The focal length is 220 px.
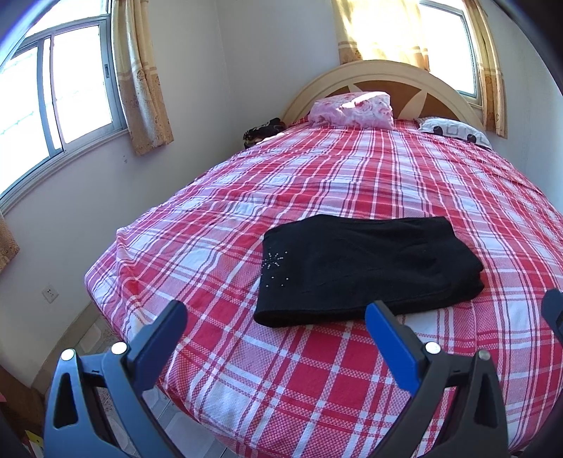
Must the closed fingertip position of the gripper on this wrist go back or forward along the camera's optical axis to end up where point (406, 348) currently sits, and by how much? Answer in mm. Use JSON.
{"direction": "back", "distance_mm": 67}

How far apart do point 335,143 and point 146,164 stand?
1.149 meters

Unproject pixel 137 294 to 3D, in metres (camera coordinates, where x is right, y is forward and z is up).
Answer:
(-0.213, 0.276, -0.084)

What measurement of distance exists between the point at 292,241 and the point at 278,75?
191.2cm

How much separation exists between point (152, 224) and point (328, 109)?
1214 mm

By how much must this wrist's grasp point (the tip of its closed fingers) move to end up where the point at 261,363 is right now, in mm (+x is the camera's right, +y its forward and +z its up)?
(-13, 58, -87)

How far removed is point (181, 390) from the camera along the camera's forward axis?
0.173m

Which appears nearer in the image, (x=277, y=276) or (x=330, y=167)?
(x=277, y=276)

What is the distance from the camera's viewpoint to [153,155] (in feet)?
3.903

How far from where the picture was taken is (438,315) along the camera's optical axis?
18.2cm

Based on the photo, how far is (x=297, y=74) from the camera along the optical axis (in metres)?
1.446

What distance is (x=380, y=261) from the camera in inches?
9.20

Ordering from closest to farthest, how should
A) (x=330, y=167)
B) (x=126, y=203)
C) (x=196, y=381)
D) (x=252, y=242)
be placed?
1. (x=196, y=381)
2. (x=252, y=242)
3. (x=330, y=167)
4. (x=126, y=203)

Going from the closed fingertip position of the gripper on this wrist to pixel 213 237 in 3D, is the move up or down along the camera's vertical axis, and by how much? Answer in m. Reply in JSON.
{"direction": "up", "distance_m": 0.039}

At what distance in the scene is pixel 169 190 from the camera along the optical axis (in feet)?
4.476

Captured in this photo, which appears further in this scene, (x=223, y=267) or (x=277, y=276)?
(x=223, y=267)

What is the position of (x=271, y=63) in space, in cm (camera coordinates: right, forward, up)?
(-3.2, 145.1, 158.5)

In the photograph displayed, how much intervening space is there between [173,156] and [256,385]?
1548 mm

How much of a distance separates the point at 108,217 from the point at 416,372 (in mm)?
1411

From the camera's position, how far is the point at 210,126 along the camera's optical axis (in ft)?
5.215

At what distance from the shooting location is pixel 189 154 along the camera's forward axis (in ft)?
4.789

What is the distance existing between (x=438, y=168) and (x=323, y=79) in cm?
138.5

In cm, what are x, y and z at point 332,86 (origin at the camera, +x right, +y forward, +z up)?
(46.5, 137.6, 124.8)

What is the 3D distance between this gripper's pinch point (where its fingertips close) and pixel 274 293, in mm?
93

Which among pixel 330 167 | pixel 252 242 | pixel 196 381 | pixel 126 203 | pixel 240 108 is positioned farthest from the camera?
pixel 240 108

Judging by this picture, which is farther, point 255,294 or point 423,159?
point 423,159

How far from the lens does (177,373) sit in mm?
186
